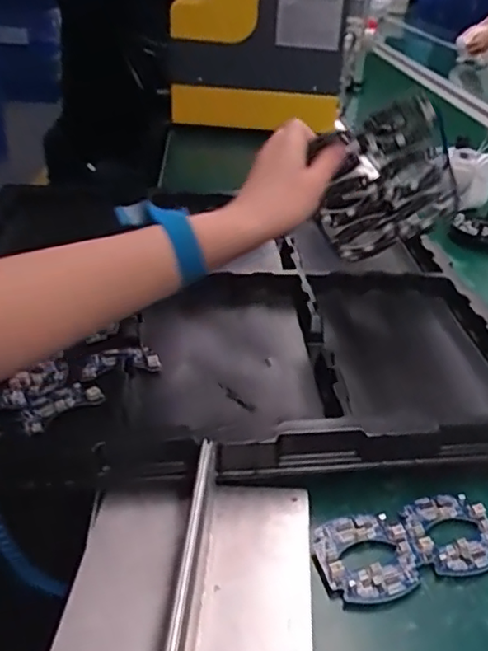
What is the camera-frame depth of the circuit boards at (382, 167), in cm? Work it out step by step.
Edge pixels: (316, 219), (449, 158)
True size parallel to the image plane ≈ 13.6 cm
Size in pixels = √((449 − 316)² + (219 − 158)²) = 146 px
Focal length ≈ 610 px
Depth = focal length × true size / size in pixels = 610 × 13.6 / 146 = 56.8 cm
